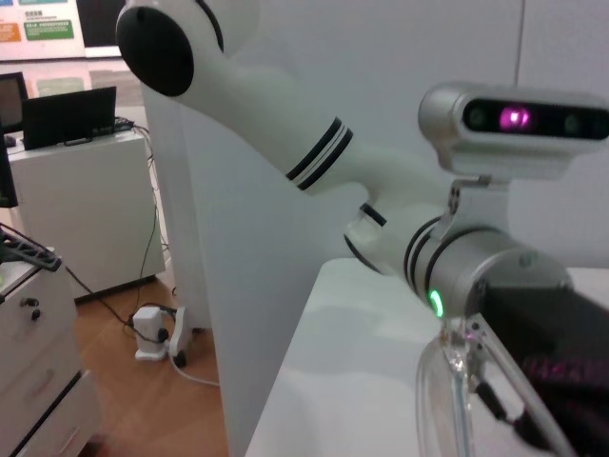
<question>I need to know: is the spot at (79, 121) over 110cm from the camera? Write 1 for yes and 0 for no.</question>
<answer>1</answer>
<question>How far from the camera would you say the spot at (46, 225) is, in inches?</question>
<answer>66.6</answer>
